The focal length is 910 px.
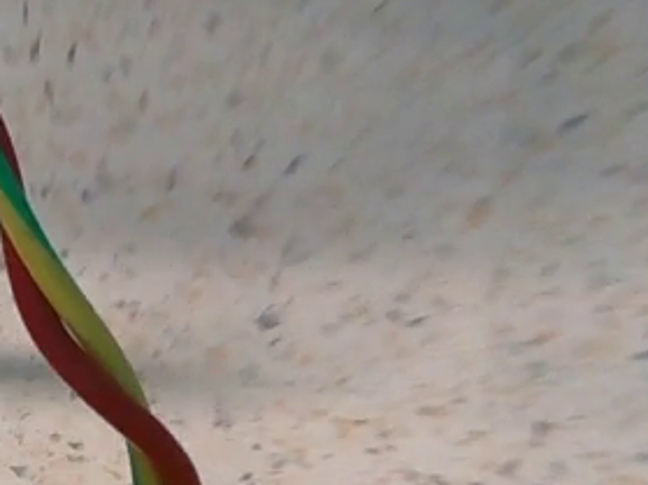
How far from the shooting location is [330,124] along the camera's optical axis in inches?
6.56

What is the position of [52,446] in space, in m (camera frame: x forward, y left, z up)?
(0.156, 0.048, -0.037)

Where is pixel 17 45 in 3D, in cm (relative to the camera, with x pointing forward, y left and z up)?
(15.4, 5.3, 3.5)

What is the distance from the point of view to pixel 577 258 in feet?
0.583

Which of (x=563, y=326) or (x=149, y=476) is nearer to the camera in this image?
(x=149, y=476)

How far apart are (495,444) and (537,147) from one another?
0.181 feet

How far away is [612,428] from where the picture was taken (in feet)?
0.589

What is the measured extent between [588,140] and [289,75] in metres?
0.057

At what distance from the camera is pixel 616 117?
179 mm

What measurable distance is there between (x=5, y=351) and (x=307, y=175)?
62 millimetres

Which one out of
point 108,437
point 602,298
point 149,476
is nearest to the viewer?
point 149,476

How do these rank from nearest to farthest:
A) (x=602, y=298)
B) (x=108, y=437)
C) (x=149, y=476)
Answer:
(x=149, y=476), (x=108, y=437), (x=602, y=298)

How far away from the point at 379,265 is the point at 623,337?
0.158 feet

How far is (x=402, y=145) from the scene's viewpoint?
17.0cm

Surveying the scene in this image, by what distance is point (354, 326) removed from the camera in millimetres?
168

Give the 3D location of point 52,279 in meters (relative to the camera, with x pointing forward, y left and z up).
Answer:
(0.081, 0.025, -0.003)

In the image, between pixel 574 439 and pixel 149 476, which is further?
pixel 574 439

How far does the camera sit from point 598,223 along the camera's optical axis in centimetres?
17.8

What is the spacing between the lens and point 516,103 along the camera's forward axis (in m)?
0.174

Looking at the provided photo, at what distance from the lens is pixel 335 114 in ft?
0.547

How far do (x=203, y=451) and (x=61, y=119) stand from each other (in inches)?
2.54

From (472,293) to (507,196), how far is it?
19 mm

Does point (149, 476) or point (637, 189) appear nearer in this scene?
point (149, 476)
